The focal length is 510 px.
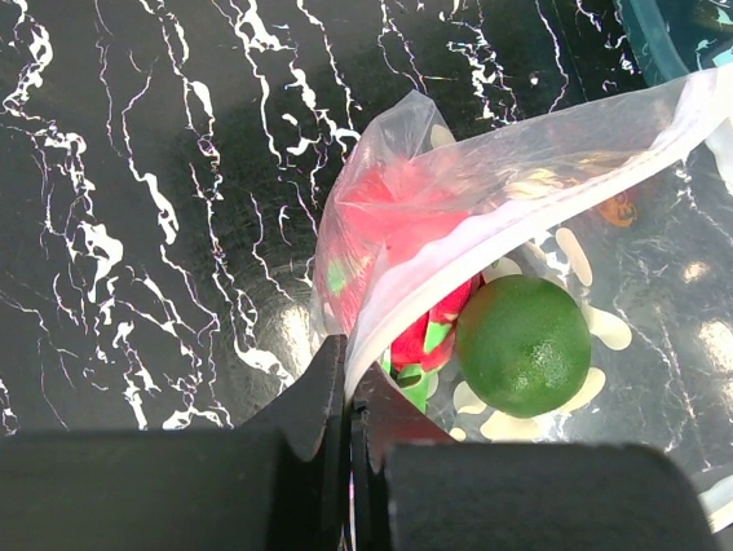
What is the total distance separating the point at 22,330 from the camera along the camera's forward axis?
0.367 metres

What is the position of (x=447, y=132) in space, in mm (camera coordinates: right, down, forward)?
(54, -96, 341)

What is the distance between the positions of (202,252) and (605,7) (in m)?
0.318

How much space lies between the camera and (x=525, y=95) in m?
0.339

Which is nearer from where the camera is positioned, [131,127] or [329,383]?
[329,383]

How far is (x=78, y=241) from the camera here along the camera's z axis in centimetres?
36.2

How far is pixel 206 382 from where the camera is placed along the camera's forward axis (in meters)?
0.361

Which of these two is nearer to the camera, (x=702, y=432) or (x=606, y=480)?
(x=606, y=480)

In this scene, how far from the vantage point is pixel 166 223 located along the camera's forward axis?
0.357 m

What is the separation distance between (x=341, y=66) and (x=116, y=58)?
16.1 centimetres

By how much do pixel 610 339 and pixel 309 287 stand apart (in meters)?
0.211

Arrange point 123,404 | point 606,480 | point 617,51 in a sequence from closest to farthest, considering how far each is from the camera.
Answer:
1. point 606,480
2. point 617,51
3. point 123,404

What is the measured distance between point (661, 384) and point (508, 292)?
0.180 m

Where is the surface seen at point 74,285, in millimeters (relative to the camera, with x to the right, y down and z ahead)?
(-215, 7, 364)

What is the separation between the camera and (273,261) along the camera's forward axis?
1.162 ft

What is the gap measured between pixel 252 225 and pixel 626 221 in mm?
250

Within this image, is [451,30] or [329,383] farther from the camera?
[451,30]

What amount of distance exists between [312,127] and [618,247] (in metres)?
0.221

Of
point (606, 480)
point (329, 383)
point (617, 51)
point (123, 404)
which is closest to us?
point (606, 480)

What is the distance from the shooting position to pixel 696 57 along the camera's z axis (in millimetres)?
332

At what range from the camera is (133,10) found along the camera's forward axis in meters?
0.352

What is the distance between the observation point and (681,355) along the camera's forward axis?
0.348 m

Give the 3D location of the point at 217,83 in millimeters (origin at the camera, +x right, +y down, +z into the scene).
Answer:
(-104, -134, 351)
